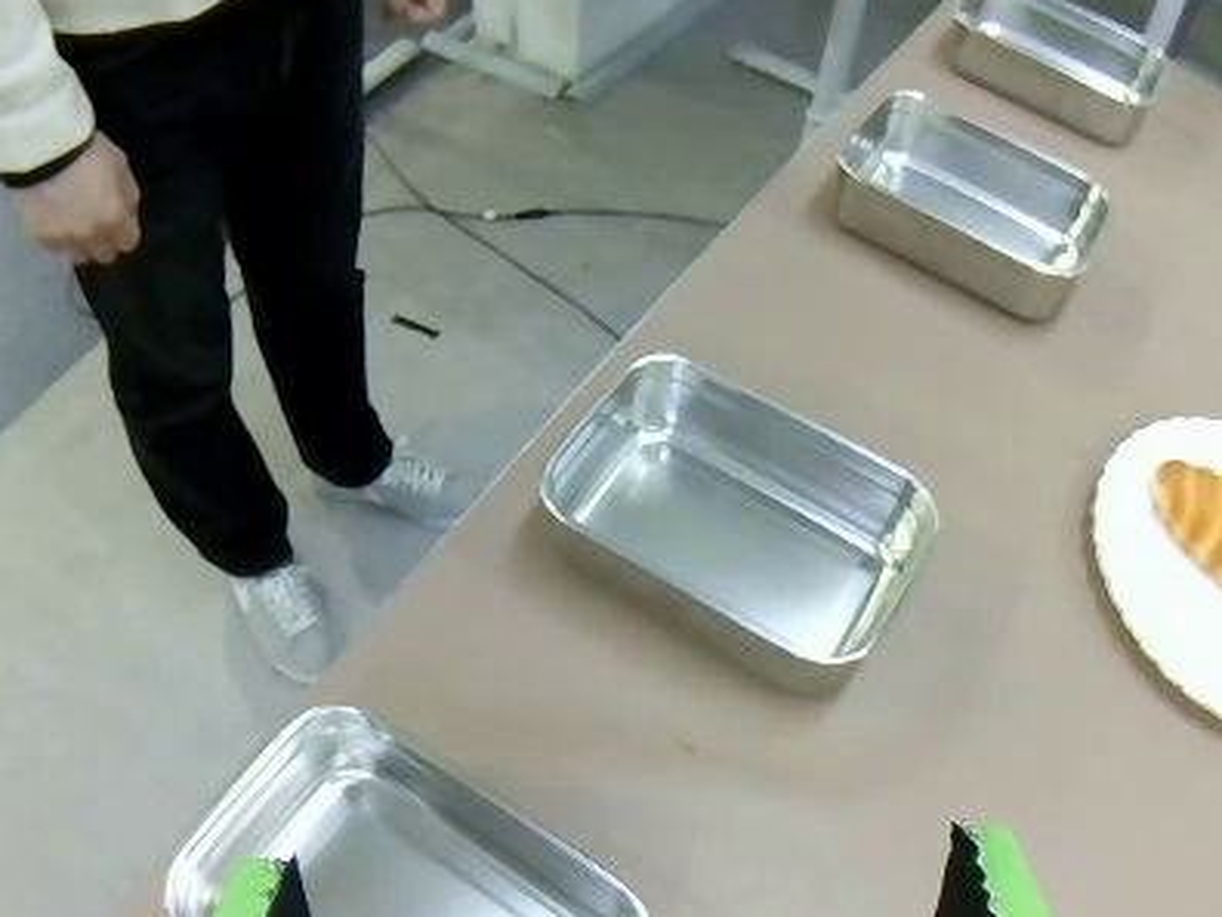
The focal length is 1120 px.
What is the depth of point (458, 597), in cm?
57.4
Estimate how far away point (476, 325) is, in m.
1.895
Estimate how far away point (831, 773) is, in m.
0.535
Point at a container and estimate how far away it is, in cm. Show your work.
Location: (739, 514)
Edge pixels: (584, 422), (894, 608)
Apparent size = sqrt((894 - 584)^2 + (608 - 422)^2) = 362 px
True size ≈ 18.7 cm
Distance = focal length * true size / apparent size = 1120 * 18.7 / 362 = 57.9 cm
